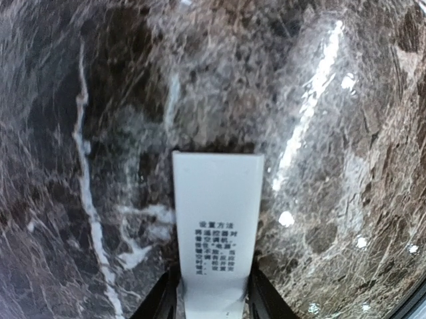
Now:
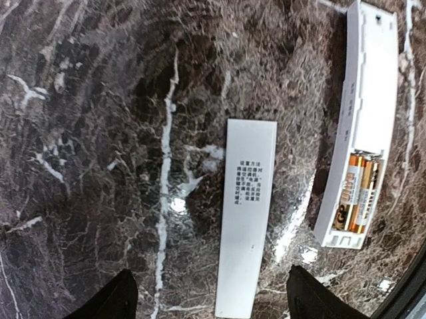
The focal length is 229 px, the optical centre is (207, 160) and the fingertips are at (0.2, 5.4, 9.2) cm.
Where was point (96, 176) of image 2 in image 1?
[19, 236]
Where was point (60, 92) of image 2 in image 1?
out of view
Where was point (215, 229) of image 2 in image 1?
[180, 299]
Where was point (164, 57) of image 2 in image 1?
[63, 57]
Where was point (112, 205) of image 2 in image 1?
[47, 268]
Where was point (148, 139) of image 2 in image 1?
[64, 196]
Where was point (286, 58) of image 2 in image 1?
[286, 44]
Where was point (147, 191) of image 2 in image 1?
[82, 259]
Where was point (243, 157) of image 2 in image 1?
[204, 217]
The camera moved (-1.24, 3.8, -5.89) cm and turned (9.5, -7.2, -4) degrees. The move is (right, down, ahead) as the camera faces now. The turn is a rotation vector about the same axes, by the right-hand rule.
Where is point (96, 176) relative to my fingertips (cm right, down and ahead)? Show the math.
Match in image 1: (19, 236)
Lens distortion: too large to triangulate
Estimated depth ≈ 15.3 cm
Right of the camera ≈ -8.1 cm
Down from the camera ≈ 1.2 cm
Offset = (right, down, depth) − fingertips = (-8.1, 1.2, 15.3) − (0.2, 5.4, 9.2) = (-8.3, -4.2, 6.1) cm
Would the fingertips close on that exact spot? no
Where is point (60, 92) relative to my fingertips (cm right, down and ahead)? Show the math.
Match in image 1: out of view, so can't triangulate
Estimated depth ≈ 14.8 cm
Right of the camera ≈ -11.5 cm
Down from the camera ≈ -5.3 cm
Offset = (right, down, depth) − fingertips = (-11.5, -5.3, 14.8) − (0.2, 5.4, 9.2) = (-11.7, -10.7, 5.6) cm
Would the fingertips close on that exact spot? no
